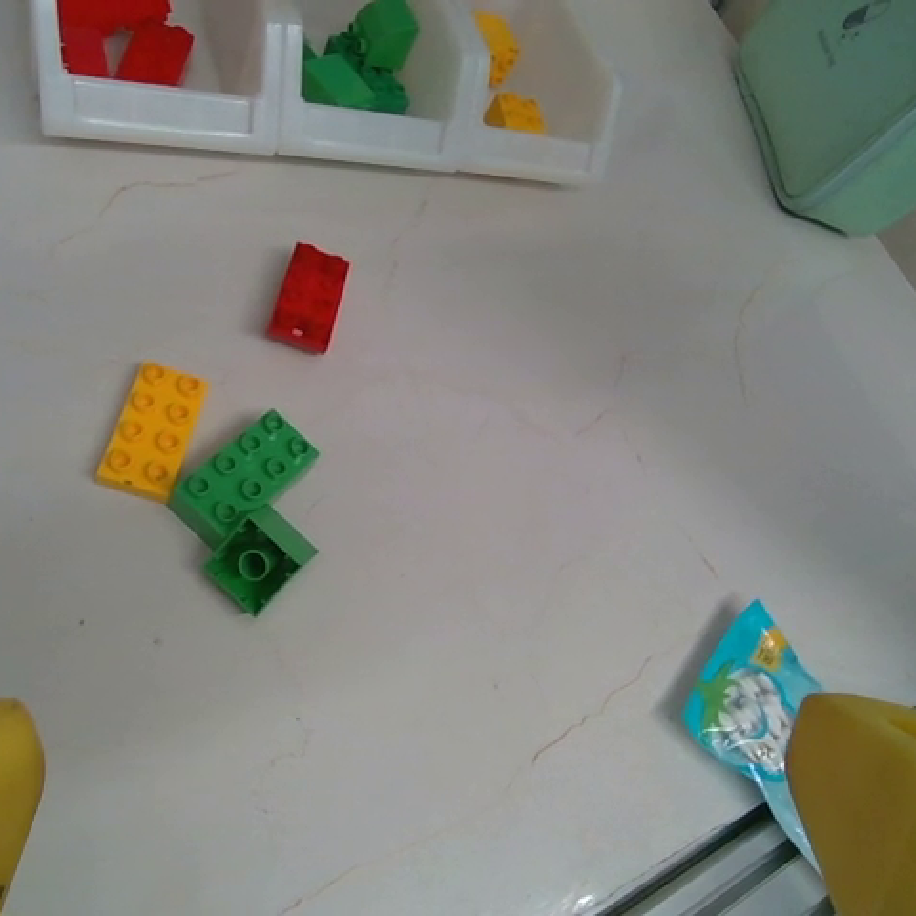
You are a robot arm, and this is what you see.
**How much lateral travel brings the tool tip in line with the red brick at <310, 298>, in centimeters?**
5.1 centimeters left

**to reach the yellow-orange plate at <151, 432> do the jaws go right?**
no

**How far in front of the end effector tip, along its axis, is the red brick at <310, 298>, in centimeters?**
31.8 centimeters

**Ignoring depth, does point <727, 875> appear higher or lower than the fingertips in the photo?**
lower

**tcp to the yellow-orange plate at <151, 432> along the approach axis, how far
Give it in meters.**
0.234 meters

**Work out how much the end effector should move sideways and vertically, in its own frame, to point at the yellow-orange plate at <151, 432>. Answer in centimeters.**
11.3 centimeters left; 6.2 centimeters down

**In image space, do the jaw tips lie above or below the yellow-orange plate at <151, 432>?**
below

